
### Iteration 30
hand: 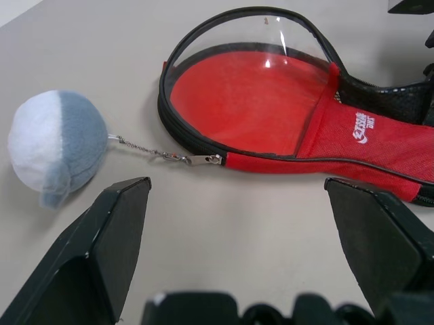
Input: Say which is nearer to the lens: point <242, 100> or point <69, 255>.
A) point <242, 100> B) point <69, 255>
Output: B
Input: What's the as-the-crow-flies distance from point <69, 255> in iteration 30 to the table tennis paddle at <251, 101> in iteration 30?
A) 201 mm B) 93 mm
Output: A
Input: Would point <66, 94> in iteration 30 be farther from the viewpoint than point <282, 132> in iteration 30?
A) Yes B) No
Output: B

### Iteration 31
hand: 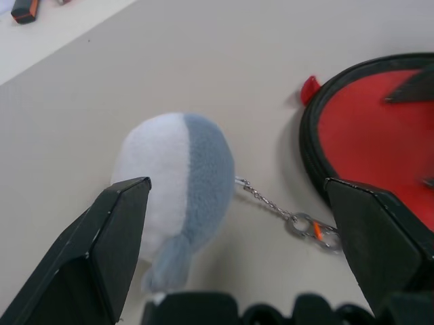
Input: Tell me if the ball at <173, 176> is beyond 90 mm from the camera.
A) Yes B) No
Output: A
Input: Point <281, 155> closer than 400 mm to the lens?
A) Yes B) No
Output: A
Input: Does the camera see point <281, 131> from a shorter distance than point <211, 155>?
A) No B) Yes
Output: A
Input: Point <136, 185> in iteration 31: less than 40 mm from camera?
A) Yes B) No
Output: B
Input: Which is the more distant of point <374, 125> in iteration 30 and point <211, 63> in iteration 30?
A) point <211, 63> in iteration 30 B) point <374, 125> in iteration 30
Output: A
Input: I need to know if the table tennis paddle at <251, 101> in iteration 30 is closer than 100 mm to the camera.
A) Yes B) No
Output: B
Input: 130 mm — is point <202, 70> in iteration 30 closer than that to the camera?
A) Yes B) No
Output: B
